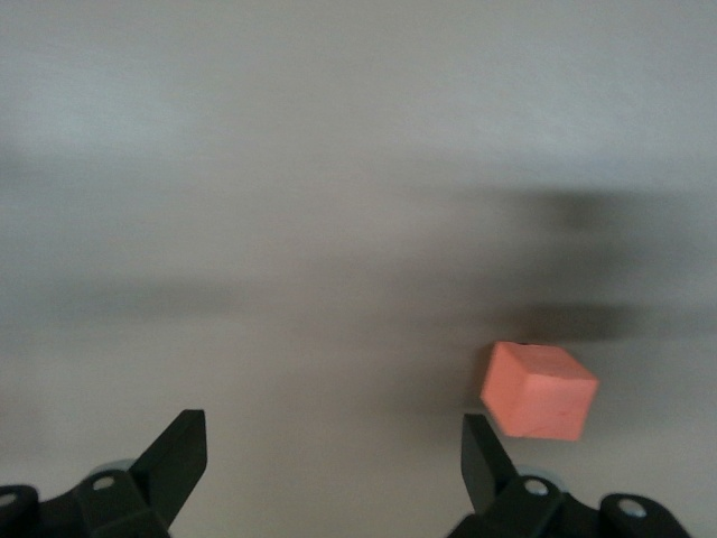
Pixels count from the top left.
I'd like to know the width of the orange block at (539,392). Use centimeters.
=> 8.9
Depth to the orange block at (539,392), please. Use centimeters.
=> 33.6
